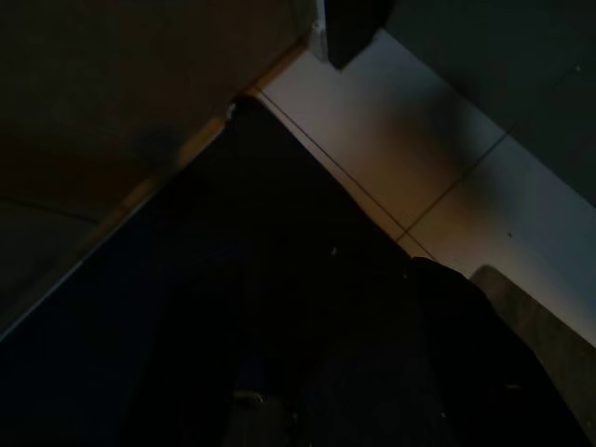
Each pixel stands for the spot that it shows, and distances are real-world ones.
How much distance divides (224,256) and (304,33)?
47.2cm

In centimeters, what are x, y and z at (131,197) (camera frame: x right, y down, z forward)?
(-32.2, -4.0, 73.5)

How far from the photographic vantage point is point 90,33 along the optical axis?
0.428 meters

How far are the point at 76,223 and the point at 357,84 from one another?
62.6 centimetres

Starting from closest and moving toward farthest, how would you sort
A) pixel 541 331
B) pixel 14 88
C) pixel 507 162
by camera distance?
pixel 14 88 < pixel 541 331 < pixel 507 162

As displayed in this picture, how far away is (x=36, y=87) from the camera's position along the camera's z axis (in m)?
0.428

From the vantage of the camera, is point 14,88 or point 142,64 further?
point 142,64

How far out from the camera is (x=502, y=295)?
692 mm

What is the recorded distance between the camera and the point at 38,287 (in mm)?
719

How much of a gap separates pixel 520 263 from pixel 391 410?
1.186ft

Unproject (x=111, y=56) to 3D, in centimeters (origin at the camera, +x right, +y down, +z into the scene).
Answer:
(-23.0, -20.1, 46.7)

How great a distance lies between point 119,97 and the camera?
52.3 centimetres

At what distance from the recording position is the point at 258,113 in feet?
2.752

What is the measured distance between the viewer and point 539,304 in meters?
0.681

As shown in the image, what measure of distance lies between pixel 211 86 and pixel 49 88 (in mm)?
273

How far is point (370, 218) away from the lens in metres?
0.763

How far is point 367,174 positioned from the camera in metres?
0.785

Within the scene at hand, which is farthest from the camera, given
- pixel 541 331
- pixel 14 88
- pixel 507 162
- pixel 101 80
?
pixel 507 162

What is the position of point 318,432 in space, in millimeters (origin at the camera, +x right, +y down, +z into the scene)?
(40, 387, 679)

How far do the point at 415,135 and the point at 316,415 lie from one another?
0.588m

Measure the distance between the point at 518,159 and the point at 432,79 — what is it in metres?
0.248

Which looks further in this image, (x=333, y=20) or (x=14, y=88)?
(x=333, y=20)

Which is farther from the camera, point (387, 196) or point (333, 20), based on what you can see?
point (387, 196)
